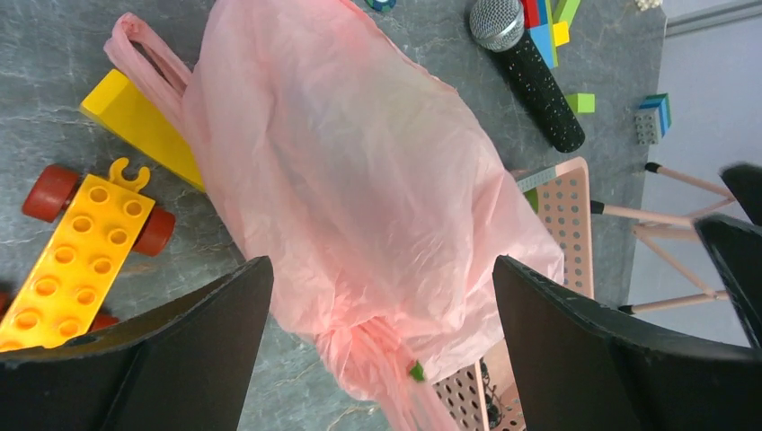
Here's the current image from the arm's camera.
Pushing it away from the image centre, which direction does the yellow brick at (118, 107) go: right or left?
left

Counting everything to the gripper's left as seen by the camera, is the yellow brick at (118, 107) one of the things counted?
yes

